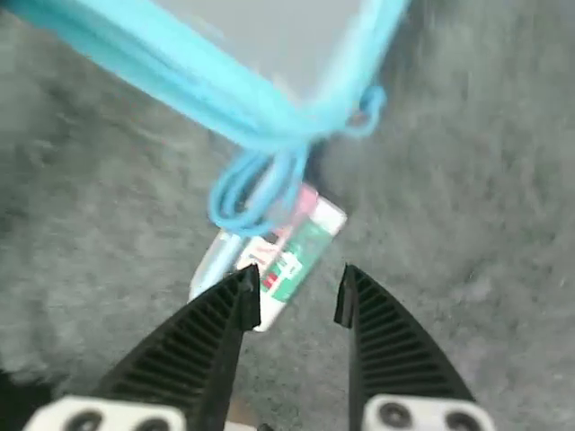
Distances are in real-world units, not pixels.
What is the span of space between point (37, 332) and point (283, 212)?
0.16 metres

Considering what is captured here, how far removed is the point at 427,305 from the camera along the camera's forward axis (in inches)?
9.65

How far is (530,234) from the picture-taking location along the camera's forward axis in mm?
238

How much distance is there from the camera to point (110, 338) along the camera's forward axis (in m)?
0.24

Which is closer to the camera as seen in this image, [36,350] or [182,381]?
[182,381]

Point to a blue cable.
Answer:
(252, 183)

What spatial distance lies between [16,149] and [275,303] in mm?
162

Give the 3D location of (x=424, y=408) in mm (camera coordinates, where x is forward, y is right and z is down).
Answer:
(74, 23, 35)

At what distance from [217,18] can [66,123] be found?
95mm

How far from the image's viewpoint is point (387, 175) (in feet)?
0.74

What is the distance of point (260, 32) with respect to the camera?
206mm

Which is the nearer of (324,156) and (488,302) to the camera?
(324,156)

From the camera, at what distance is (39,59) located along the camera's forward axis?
0.20 meters

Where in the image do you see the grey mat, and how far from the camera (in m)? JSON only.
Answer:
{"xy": [466, 180], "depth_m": 0.229}

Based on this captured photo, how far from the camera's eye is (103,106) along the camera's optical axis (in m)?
0.21

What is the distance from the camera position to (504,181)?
23.0cm

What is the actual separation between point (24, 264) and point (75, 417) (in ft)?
0.64

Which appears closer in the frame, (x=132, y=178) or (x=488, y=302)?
(x=132, y=178)

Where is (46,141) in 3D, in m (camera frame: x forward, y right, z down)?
(0.213, -0.131, -0.039)
